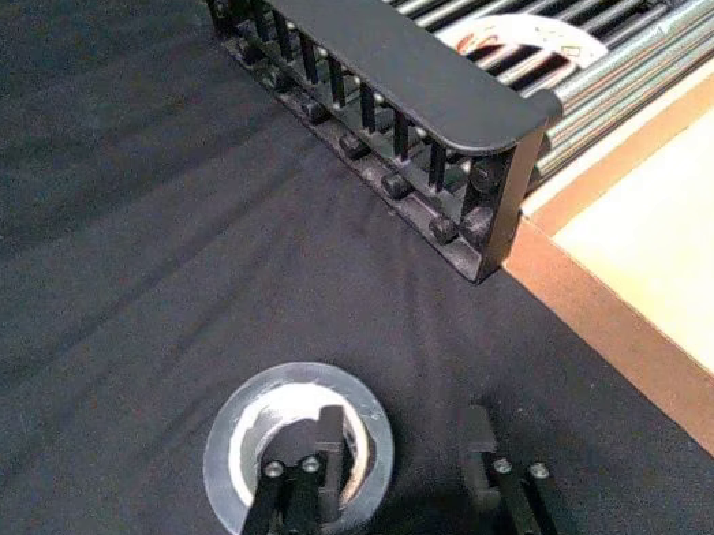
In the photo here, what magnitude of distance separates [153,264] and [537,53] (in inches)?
8.65

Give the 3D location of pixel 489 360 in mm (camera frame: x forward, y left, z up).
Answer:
(204, -51, -36)

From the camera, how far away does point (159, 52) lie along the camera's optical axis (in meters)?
0.322

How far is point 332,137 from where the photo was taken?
0.871 feet

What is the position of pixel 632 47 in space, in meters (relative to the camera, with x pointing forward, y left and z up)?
(0.180, -0.096, 0.077)

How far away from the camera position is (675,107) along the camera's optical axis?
223 millimetres

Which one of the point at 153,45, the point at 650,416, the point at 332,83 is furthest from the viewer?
the point at 153,45

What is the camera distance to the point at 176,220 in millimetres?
252

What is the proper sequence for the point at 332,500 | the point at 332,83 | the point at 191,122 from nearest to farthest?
the point at 332,500 → the point at 332,83 → the point at 191,122

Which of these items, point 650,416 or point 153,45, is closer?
point 650,416

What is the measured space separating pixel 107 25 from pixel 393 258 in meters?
0.251

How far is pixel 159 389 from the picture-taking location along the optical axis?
0.686 ft

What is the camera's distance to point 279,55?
27.7 centimetres

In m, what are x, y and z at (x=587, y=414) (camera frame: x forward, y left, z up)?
(0.190, -0.084, -0.053)

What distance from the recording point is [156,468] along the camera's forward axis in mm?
193

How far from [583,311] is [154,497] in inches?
6.54

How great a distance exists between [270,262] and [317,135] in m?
0.076

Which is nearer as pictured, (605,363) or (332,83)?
(605,363)

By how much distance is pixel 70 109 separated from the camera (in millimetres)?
300

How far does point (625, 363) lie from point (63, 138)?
289 millimetres

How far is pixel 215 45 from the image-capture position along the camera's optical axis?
0.322 meters

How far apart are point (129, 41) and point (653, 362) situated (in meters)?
0.330
